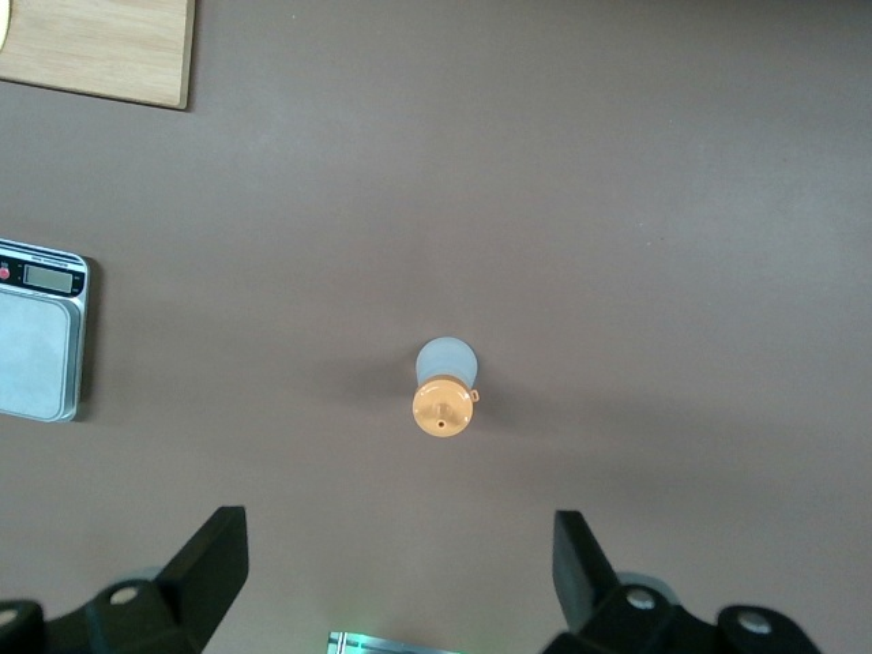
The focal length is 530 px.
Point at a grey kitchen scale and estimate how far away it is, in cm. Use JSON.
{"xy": [34, 354], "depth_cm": 59.4}
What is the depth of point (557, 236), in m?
0.59
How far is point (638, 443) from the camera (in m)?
0.62
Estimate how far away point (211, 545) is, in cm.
12.7
